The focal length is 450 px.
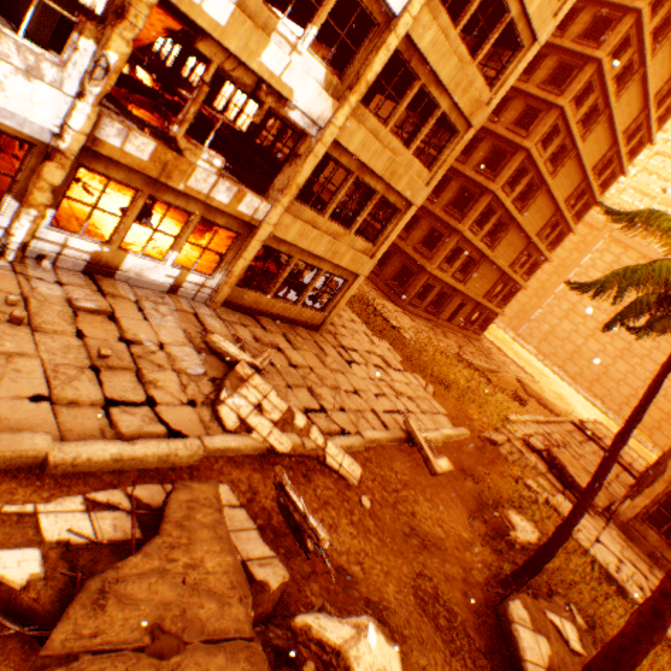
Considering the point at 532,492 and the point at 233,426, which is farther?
the point at 532,492

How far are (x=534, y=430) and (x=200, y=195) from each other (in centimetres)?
1904

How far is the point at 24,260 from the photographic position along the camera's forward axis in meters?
9.05

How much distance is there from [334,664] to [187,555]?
73.7 inches

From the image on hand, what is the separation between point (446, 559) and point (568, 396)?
4011cm

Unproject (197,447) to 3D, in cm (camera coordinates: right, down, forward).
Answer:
(-230, 185, 776)

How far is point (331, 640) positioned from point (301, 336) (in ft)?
36.2

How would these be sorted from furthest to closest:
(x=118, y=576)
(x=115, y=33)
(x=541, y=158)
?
(x=541, y=158), (x=115, y=33), (x=118, y=576)

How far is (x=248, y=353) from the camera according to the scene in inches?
449

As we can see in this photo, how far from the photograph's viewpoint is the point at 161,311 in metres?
10.7

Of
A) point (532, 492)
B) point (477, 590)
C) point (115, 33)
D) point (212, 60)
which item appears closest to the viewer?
point (115, 33)

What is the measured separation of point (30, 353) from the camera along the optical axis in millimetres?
7177

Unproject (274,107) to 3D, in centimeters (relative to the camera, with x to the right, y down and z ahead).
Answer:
(-139, -525, 1006)

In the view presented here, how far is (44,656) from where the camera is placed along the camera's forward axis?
3723 mm

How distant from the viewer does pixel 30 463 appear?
577cm

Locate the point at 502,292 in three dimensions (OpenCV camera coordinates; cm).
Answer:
(1453, -381, 3915)

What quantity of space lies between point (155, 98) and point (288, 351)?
11.6 m

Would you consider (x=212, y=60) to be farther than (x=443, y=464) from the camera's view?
No

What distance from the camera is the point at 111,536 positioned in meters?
5.48

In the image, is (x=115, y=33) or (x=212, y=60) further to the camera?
(x=212, y=60)

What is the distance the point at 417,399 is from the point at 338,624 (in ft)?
42.2

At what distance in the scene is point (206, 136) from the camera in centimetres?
1616

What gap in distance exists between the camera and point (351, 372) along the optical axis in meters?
15.5
